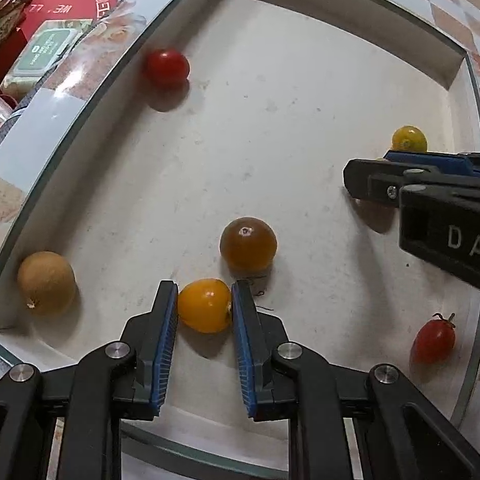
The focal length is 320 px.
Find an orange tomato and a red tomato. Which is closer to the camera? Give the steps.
Orange tomato: pixel (205, 306), depth ≈ 11.2 cm
Red tomato: pixel (166, 67), depth ≈ 15.2 cm
Comparison: 11.2 < 15.2
Closer to the camera: orange tomato
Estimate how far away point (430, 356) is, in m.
0.11
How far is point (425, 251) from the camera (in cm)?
6.3
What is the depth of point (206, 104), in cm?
16.4
